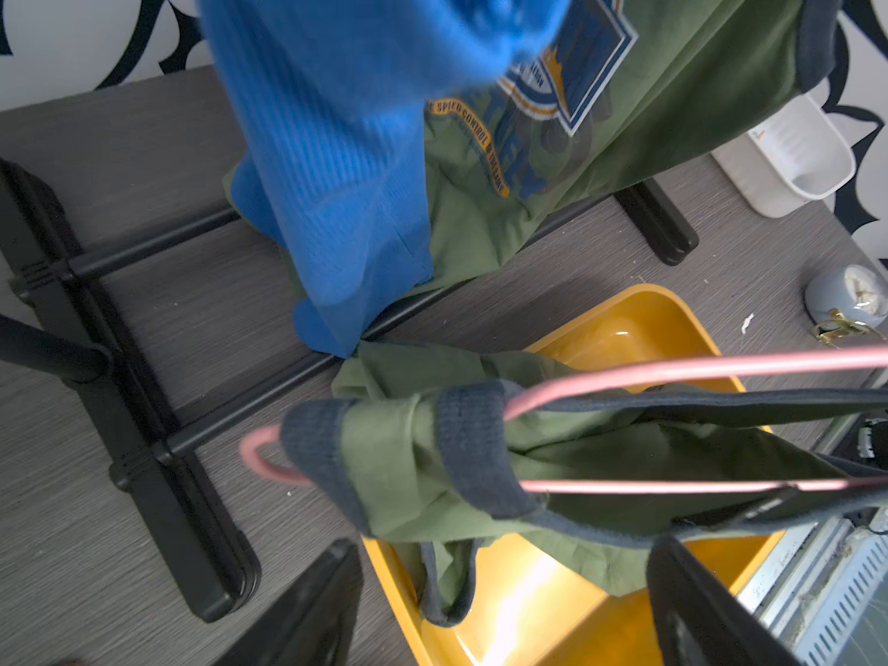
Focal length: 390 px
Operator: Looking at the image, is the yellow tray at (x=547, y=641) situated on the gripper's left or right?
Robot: right
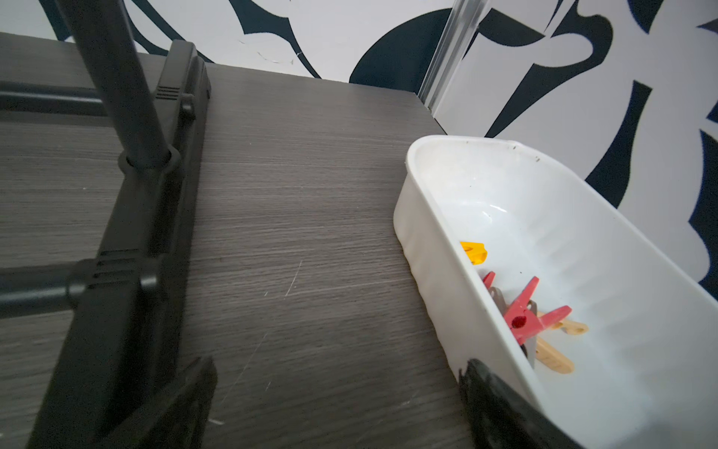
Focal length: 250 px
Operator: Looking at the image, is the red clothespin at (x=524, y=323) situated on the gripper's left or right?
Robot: right
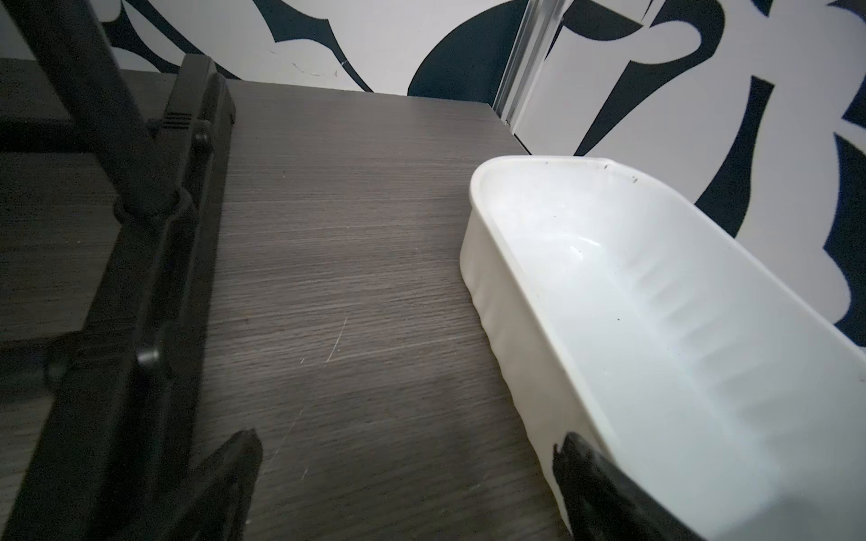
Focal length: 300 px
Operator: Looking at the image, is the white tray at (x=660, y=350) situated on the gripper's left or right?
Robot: right
